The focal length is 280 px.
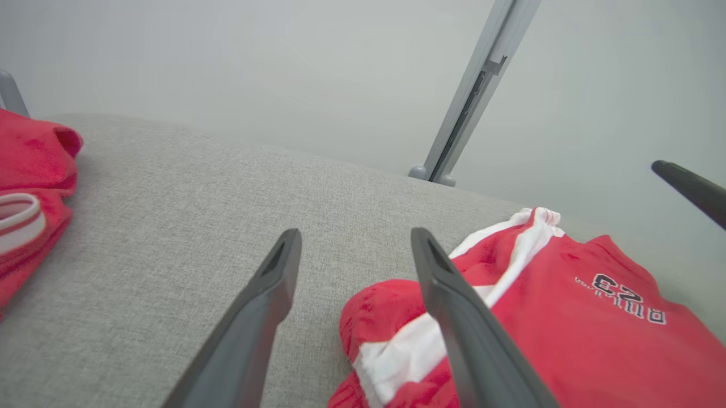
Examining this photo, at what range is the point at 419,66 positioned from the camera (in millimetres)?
543

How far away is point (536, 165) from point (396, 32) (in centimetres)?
43.5

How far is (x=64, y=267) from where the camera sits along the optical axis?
0.14m

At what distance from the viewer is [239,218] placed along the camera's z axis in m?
0.21

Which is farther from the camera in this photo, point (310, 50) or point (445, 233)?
point (310, 50)

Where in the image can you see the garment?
(567,323)

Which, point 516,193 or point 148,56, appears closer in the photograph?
point 148,56

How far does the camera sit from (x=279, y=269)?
0.267 ft

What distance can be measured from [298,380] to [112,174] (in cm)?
21.6

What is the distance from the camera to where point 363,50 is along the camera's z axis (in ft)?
1.73

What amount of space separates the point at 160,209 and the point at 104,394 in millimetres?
121

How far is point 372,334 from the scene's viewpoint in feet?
0.39

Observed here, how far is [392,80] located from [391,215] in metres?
0.41

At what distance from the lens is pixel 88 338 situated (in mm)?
122

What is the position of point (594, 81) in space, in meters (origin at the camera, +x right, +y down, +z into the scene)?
(0.453, -0.267, 0.531)

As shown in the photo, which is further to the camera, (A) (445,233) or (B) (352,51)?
(B) (352,51)

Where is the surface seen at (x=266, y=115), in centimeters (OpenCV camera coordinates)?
(-21.4, -22.2, 60.9)

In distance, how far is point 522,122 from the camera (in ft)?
1.94
